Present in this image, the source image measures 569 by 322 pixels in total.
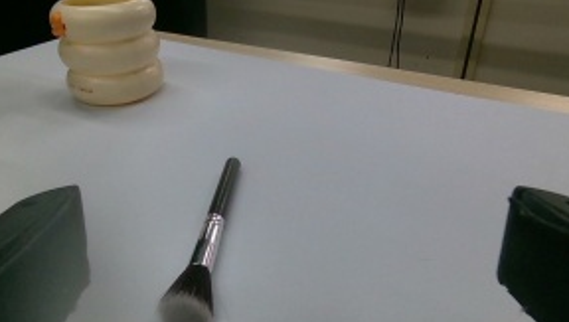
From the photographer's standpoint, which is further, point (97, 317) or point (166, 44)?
point (166, 44)

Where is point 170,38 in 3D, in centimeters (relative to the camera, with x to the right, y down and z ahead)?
(-19.2, -20.6, 71.6)

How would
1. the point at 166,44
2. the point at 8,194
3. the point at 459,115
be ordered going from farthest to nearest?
the point at 166,44 > the point at 459,115 > the point at 8,194

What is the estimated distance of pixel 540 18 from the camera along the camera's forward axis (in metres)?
1.336

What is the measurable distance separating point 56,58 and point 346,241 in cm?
51.5

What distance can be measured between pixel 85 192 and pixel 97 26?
0.560ft

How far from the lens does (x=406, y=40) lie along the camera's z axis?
1.516 m

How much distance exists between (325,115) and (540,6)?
4.034ft

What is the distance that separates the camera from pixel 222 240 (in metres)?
0.259

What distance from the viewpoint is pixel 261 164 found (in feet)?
1.092

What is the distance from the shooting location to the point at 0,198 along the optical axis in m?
0.294

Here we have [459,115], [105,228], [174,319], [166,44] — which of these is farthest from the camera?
[166,44]

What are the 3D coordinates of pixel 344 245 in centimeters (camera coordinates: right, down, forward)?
(3.5, 5.0, 25.5)

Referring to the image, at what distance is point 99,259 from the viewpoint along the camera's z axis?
0.243 metres

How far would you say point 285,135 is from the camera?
37.6 centimetres

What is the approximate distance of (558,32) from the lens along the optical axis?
1.332m

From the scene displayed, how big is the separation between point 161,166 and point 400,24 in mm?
1349

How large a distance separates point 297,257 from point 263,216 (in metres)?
0.043

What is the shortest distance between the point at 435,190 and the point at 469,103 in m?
0.166

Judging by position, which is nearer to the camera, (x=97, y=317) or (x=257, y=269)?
(x=97, y=317)

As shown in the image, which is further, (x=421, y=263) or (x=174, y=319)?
(x=421, y=263)

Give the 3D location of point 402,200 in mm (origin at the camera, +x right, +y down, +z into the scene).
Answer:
(78, 27, 295)

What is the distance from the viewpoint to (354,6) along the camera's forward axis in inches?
60.62
